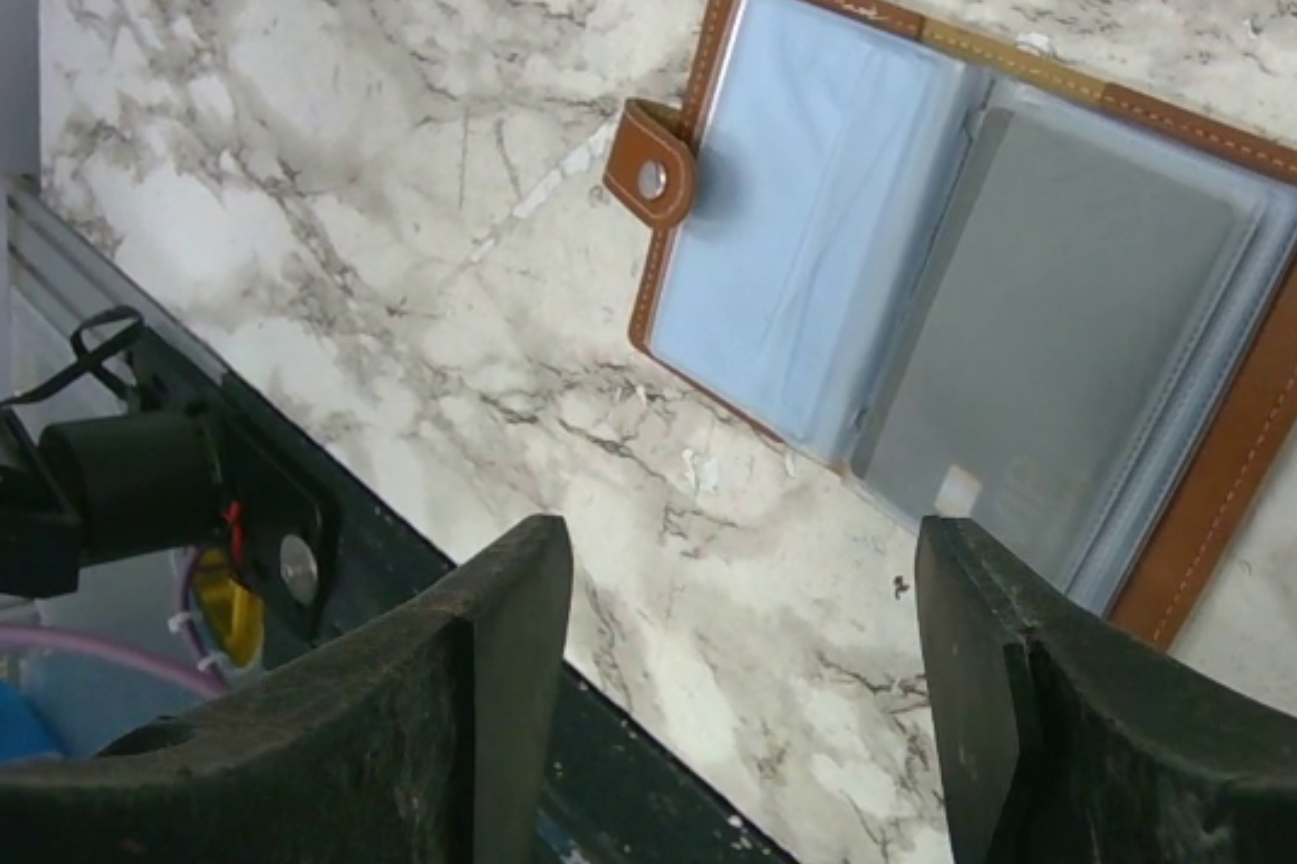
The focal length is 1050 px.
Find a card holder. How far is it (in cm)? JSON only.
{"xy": [1002, 279], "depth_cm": 20.8}
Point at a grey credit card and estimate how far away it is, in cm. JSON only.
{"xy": [1090, 248], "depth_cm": 19.6}
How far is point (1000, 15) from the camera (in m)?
0.21
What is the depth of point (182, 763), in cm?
6.3
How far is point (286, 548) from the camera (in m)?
0.43
